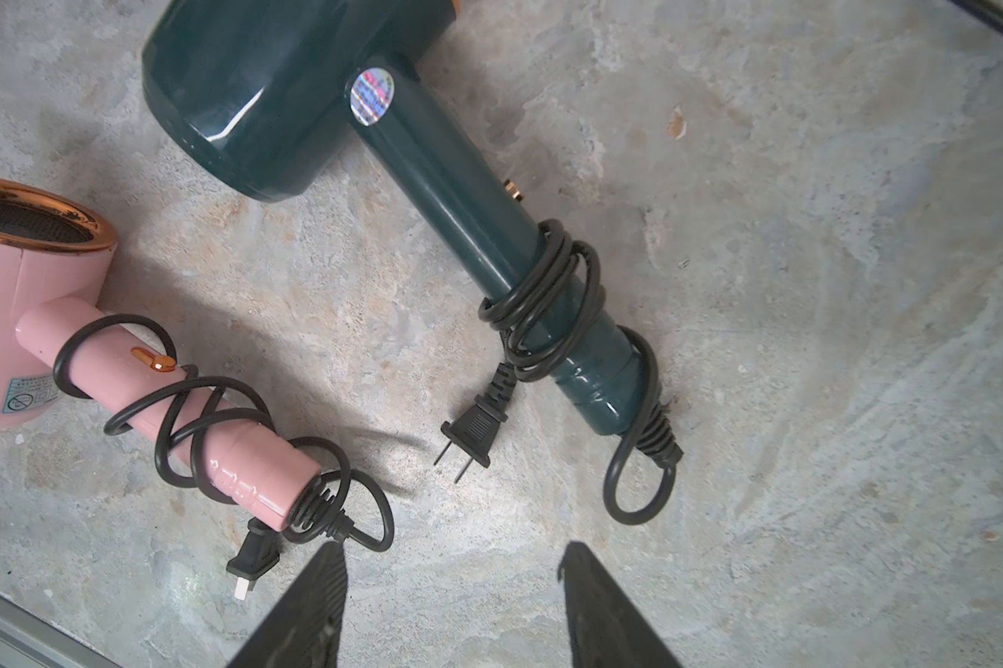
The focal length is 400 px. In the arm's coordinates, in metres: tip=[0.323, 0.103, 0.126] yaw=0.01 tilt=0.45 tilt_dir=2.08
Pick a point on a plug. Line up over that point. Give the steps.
Plug: pixel (470, 432)
Spot straight below the gripper: (499, 429)
Offset right in the picture ≈ -0.013 m
Offset up in the picture ≈ -0.002 m
Picture right, in the arm's axes = (cos(yaw), sin(yaw)) = (cos(0.01), sin(0.01)) = (1.000, 0.010)
Picture up, in the arm's axes = (-sin(yaw), cos(yaw)) = (-0.010, 1.000)
Move = offset right × picture right + offset up × picture up = -0.013 × (1.000, 0.010) + (-0.002) × (-0.010, 1.000) = (-0.013, -0.002) m
New position = tip + move = (0.323, 0.103) + (-0.013, -0.002) = (0.310, 0.101) m
Distance to move = √((-0.013)² + (-0.002)²) = 0.013 m
Lined up before moving (within 0.02 m)? 0.013 < 0.02, so yes
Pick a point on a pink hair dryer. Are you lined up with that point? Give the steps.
Pink hair dryer: pixel (3, 254)
Spot straight below the gripper: (499, 429)
Offset right in the picture ≈ -0.226 m
Offset up in the picture ≈ 0.074 m
Picture right, in the arm's axes = (cos(yaw), sin(yaw)) = (cos(0.01), sin(0.01)) = (1.000, 0.010)
Picture up, in the arm's axes = (-sin(yaw), cos(yaw)) = (-0.010, 1.000)
Move = offset right × picture right + offset up × picture up = -0.226 × (1.000, 0.010) + 0.074 × (-0.010, 1.000) = (-0.227, 0.072) m
New position = tip + move = (0.323, 0.103) + (-0.227, 0.072) = (0.096, 0.175) m
Distance to move = √((-0.227)² + 0.072²) = 0.238 m
Lined up (within 0.02 m)? 0.238 ≥ 0.02, so no
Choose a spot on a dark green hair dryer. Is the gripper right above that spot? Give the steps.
Dark green hair dryer: pixel (291, 37)
Spot straight below the gripper: (499, 429)
Offset right in the picture ≈ -0.068 m
Offset up in the picture ≈ 0.140 m
Picture right, in the arm's axes = (cos(yaw), sin(yaw)) = (cos(0.01), sin(0.01)) = (1.000, 0.010)
Picture up, in the arm's axes = (-sin(yaw), cos(yaw)) = (-0.010, 1.000)
Move = offset right × picture right + offset up × picture up = -0.068 × (1.000, 0.010) + 0.140 × (-0.010, 1.000) = (-0.069, 0.139) m
New position = tip + move = (0.323, 0.103) + (-0.069, 0.139) = (0.254, 0.242) m
Distance to move = √((-0.069)² + 0.139²) = 0.155 m
Lined up (within 0.02 m)? 0.155 ≥ 0.02, so no
